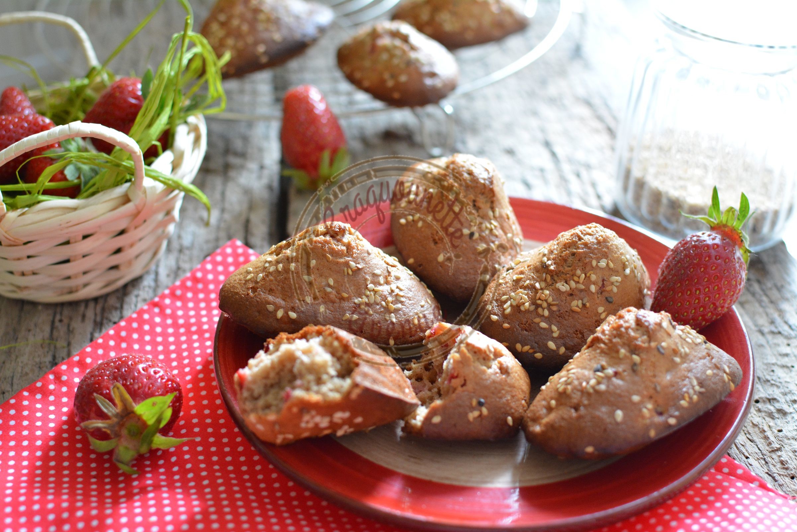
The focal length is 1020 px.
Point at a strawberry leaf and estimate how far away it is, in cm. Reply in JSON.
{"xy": [728, 220], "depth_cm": 34.1}
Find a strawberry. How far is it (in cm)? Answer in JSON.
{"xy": [704, 268], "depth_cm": 33.1}
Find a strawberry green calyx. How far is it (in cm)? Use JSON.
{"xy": [132, 427], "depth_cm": 30.8}
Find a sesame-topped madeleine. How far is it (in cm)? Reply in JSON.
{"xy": [331, 289], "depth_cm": 33.1}
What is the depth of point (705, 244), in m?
0.334
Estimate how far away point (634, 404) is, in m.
0.295
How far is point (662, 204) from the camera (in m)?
0.427
